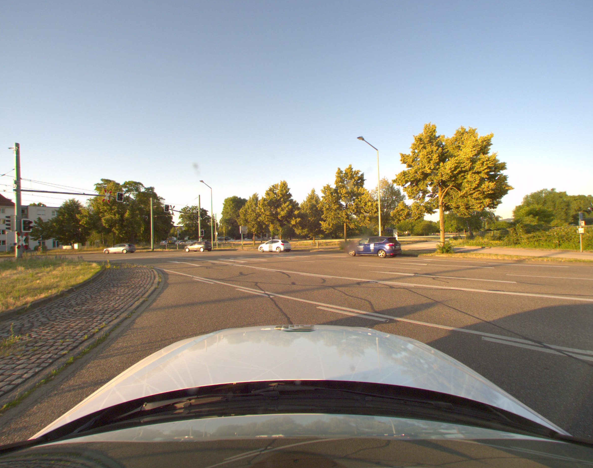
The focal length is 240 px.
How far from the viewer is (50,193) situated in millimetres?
18961

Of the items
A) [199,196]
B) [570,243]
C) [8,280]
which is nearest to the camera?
[8,280]

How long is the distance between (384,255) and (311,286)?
11.4 m

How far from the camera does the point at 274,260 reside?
54.6 feet

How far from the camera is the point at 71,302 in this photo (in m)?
5.43

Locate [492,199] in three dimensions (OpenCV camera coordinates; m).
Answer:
(13.09, -2.29, 16.40)

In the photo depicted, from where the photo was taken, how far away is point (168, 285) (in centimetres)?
780

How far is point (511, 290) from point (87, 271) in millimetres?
15132

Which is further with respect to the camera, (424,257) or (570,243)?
(570,243)

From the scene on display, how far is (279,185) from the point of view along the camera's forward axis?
112ft

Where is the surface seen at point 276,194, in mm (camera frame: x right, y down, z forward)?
(-2884, -5544, 34116)

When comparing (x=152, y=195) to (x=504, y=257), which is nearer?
(x=504, y=257)

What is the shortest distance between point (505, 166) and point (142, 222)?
176 ft

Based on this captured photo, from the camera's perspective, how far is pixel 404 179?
20.1m

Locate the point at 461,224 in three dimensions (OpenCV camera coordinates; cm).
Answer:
(3036, -179, 4504)

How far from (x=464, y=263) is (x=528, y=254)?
24.4 ft

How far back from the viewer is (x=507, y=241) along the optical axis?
84.0 ft

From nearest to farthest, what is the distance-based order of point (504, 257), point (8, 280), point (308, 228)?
point (8, 280) < point (504, 257) < point (308, 228)

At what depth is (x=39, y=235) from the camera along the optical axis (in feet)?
121

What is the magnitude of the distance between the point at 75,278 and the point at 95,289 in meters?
2.54

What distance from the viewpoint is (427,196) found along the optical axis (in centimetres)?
2034

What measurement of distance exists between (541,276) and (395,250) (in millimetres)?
8121

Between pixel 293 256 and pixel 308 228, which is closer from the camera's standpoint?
pixel 293 256
